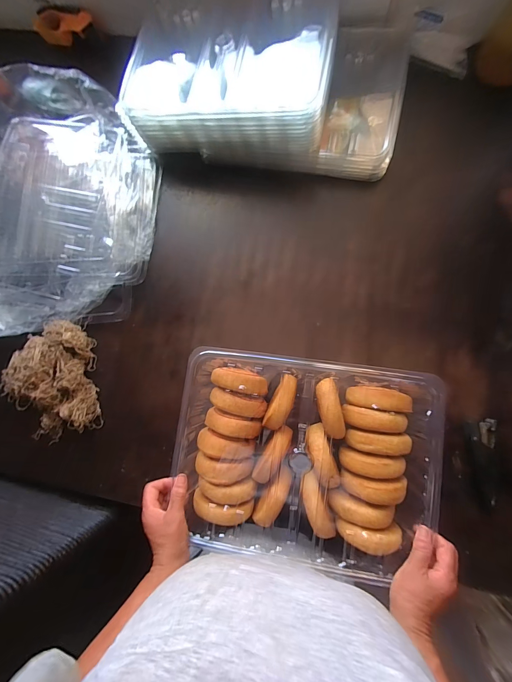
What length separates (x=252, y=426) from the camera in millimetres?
501

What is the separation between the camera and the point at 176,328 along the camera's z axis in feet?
2.041

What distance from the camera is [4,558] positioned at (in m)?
0.445

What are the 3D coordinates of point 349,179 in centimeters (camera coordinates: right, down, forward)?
(19.9, -34.3, 62.7)

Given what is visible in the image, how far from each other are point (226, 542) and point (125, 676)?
286mm

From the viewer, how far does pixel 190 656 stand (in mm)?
205

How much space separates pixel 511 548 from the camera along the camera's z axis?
19.99 inches

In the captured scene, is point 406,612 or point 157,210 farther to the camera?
point 157,210

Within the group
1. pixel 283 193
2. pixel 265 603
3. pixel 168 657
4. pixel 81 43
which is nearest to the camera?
pixel 168 657

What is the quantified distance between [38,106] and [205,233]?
527mm

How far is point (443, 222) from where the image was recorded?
58.4 cm

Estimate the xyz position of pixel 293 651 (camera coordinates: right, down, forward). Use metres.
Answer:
(0.028, 0.230, 0.219)

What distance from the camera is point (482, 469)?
1.680 ft

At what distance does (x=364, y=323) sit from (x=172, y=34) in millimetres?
745

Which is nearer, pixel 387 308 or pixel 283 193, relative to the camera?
pixel 387 308

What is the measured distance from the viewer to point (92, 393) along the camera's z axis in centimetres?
62.3

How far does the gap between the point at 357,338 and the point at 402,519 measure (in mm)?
308

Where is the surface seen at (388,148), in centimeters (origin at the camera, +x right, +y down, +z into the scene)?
(25.9, -37.8, 58.0)

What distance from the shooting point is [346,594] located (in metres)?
0.284

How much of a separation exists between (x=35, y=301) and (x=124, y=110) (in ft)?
1.466

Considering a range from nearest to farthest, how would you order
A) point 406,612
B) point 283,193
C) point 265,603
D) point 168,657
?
1. point 168,657
2. point 265,603
3. point 406,612
4. point 283,193

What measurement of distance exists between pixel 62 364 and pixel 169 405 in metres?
0.236
